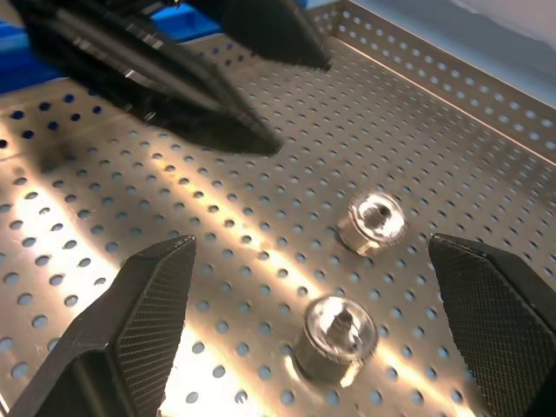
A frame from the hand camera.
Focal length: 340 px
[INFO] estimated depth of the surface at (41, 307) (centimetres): 17.5
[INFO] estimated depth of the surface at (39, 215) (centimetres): 20.6
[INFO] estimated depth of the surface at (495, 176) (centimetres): 30.9
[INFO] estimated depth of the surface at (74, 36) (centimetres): 10.2
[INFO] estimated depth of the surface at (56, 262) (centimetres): 19.1
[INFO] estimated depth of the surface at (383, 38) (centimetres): 38.6
